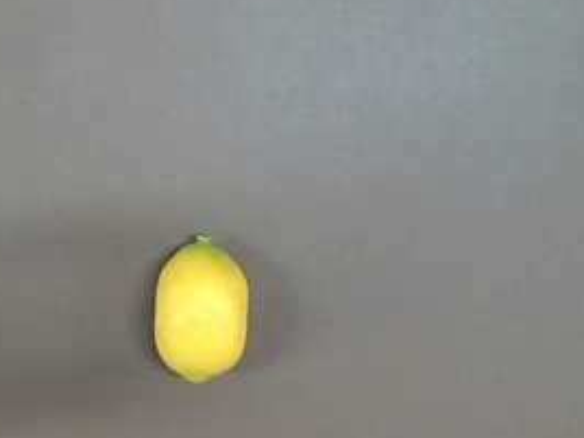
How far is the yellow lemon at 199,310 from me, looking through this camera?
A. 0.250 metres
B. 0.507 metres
B
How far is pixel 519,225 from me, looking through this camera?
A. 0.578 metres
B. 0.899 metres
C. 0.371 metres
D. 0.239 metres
A
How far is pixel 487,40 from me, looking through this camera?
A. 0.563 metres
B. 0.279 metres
A
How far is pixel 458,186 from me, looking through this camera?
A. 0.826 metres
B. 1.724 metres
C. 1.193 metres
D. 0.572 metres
D
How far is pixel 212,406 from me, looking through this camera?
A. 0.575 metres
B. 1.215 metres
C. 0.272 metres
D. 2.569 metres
A
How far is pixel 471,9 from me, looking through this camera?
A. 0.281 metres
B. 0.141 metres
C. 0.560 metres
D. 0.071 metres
C
